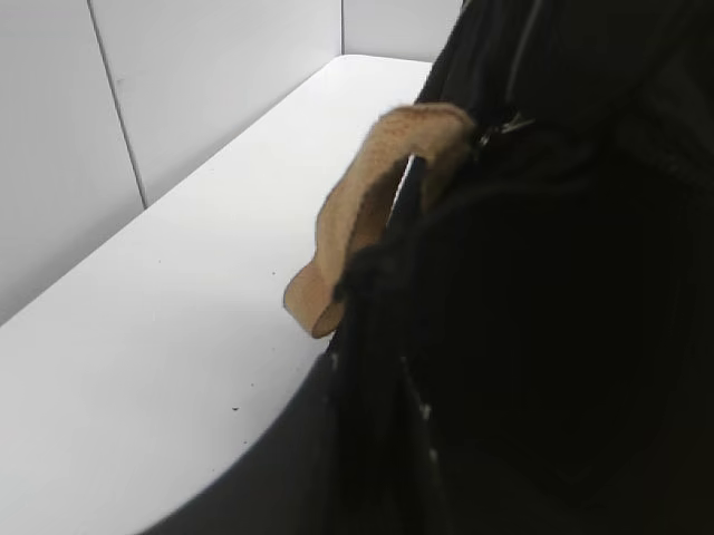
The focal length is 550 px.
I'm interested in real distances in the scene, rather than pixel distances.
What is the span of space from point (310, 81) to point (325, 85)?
0.025 meters

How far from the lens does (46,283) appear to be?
1.320 ft

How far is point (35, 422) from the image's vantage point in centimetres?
29.8

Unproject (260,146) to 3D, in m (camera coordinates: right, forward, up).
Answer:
(-0.101, 0.575, 0.108)

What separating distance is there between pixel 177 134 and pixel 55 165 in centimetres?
13.6

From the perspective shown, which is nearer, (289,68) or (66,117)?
(66,117)

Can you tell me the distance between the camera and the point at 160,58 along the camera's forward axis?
1.536 ft

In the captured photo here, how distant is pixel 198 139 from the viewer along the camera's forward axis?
0.538 m

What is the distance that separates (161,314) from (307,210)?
0.519 feet

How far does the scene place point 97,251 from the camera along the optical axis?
425mm

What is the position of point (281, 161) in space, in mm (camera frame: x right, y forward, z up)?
(-75, 549, 88)

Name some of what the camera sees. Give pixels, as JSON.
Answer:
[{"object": "tan handle", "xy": [357, 211]}]

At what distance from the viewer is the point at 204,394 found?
31.3 centimetres

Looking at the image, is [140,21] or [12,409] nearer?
[12,409]

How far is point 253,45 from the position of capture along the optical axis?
598mm

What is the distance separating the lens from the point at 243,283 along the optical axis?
0.392 m
